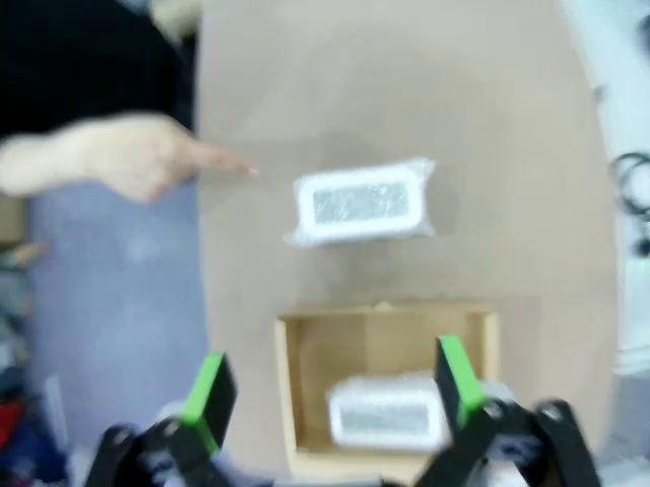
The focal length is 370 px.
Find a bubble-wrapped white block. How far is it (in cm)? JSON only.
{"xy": [367, 203], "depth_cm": 41.3}
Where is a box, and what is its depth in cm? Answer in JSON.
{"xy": [326, 347], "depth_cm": 48.0}
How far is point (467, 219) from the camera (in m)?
0.445
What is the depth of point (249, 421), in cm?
51.1
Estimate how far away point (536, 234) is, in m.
0.427
